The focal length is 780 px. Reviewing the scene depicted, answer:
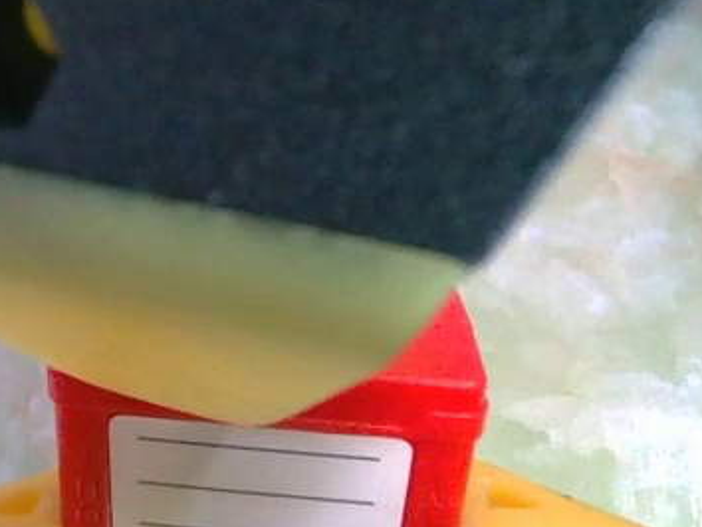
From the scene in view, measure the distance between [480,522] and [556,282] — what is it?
7.82 inches

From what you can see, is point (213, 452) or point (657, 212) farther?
point (657, 212)

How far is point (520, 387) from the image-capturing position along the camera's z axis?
25.1cm

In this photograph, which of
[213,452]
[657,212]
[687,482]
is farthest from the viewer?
[657,212]

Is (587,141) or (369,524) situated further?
(587,141)

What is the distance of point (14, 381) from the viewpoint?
0.835ft

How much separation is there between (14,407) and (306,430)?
21.4cm

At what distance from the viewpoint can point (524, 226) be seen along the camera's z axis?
27.6 cm

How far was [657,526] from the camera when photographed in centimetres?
23.3

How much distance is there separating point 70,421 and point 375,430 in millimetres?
27

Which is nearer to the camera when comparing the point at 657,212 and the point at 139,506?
the point at 139,506

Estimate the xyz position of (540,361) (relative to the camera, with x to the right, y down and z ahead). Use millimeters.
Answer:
(58, 30, 255)

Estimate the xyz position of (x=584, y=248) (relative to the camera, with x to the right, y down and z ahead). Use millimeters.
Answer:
(77, -5, 272)

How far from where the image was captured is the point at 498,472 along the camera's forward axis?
8.8 centimetres

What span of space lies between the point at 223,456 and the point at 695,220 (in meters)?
0.24

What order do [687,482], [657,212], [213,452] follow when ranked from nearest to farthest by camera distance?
[213,452], [687,482], [657,212]

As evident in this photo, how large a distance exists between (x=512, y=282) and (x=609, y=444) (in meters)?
0.06

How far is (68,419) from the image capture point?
68 mm

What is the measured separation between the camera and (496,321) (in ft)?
0.86

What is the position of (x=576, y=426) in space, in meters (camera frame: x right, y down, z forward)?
(0.066, 0.048, 0.245)

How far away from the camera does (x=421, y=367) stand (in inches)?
2.71

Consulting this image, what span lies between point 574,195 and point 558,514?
21.6 centimetres

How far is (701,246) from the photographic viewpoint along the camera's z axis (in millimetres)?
271
